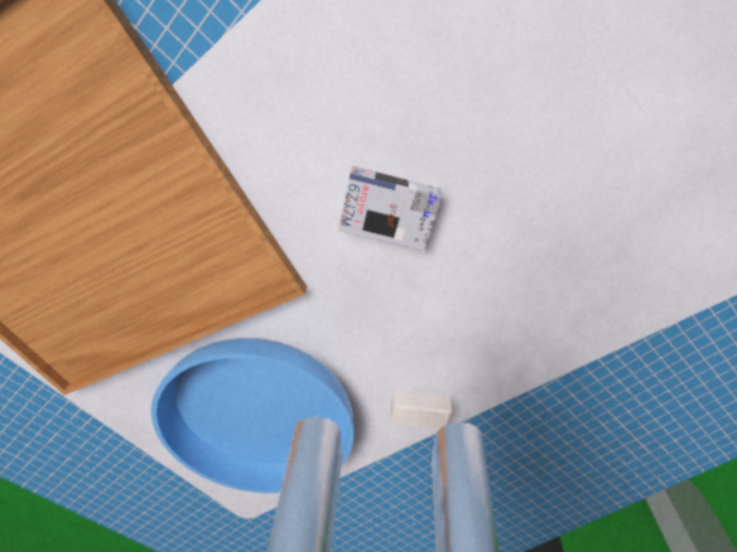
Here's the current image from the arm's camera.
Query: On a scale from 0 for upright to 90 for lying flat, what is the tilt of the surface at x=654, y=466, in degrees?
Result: 90 deg
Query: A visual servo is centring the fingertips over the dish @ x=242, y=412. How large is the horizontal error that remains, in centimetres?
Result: 20.1 centimeters
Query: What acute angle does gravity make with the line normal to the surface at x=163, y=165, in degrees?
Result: 0 deg
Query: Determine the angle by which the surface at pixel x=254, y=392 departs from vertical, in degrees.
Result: 90 deg
